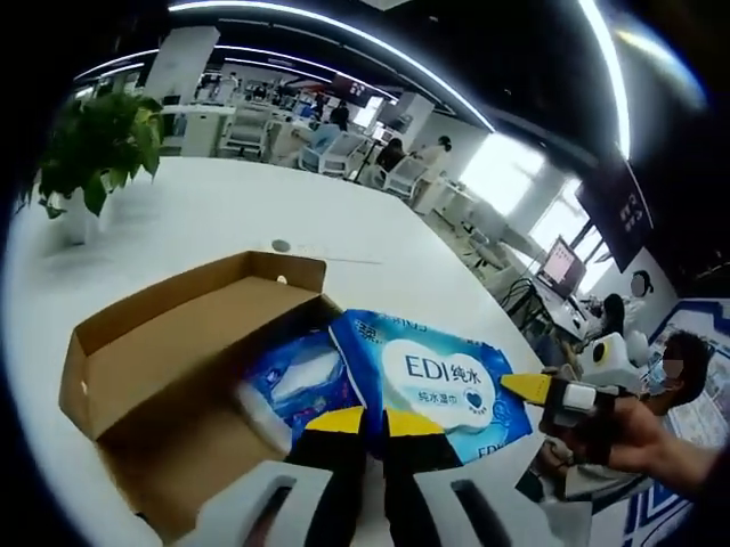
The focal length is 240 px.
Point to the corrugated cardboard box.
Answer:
[171, 353]

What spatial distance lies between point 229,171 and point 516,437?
911mm

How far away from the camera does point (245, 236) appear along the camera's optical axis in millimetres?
423

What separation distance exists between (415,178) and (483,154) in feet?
8.73

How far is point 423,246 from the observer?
0.81 meters

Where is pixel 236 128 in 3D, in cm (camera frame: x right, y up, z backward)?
(-161.8, 195.7, -191.8)

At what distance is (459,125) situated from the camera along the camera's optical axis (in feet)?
14.00

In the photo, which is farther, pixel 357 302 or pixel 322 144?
pixel 322 144

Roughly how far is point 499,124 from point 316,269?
554.8 cm

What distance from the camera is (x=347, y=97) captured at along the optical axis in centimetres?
220.0

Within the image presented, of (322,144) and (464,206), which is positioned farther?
(464,206)

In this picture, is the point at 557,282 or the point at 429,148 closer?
the point at 557,282

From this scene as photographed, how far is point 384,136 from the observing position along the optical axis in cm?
303.4

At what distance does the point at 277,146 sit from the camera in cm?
221.7

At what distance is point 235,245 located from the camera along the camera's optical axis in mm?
391

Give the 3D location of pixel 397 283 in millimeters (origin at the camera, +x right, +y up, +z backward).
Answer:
(49, 31, -550)

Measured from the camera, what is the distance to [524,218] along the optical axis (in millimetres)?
3752

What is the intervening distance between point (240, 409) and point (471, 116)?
5918mm
